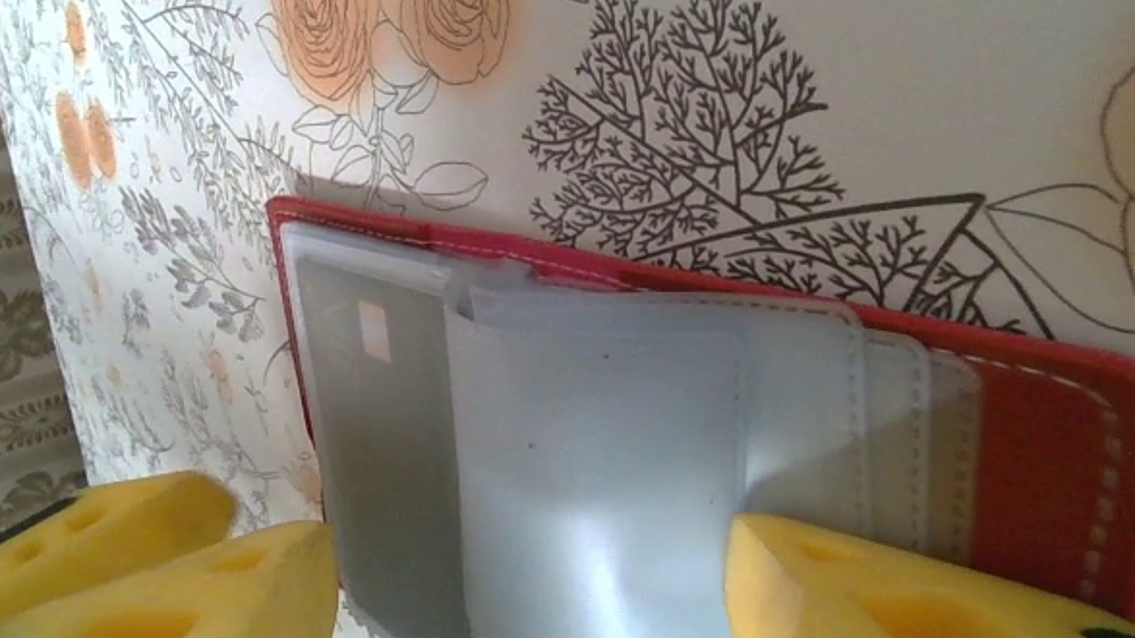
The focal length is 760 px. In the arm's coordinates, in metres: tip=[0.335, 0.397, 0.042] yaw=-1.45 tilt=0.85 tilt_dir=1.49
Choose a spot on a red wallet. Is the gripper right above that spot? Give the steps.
Red wallet: pixel (1054, 468)
Where the gripper would land: (584, 520)
Offset right in the picture: about 0.046 m
Offset up in the picture: about 0.022 m
Picture right, in the arm's axes = (cos(yaw), sin(yaw)) = (cos(-1.45), sin(-1.45)) = (0.121, -0.993)
Picture up, in the arm's axes = (-sin(yaw), cos(yaw)) = (0.993, 0.121)
Move = offset right * picture right + offset up * picture up = 0.046 * (0.121, -0.993) + 0.022 * (0.993, 0.121) = (0.027, -0.043) m
Goal = tip + move = (0.335, 0.397) + (0.027, -0.043) = (0.362, 0.354) m
Length of the move = sqrt(0.027^2 + (-0.043)^2) = 0.051 m
Lined up (within 0.02 m)? 0.051 >= 0.02, so no
